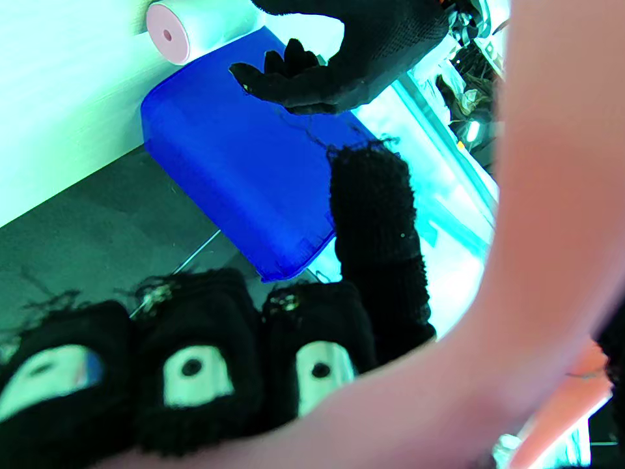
* **est. distance the surface at x=400, y=109 to the surface at x=352, y=27 (m):** 0.81
* **est. distance the surface at x=381, y=127 to the surface at x=314, y=230 (m):** 0.66
* **est. distance the surface at x=111, y=176 to the surface at x=62, y=247 (m):** 0.12
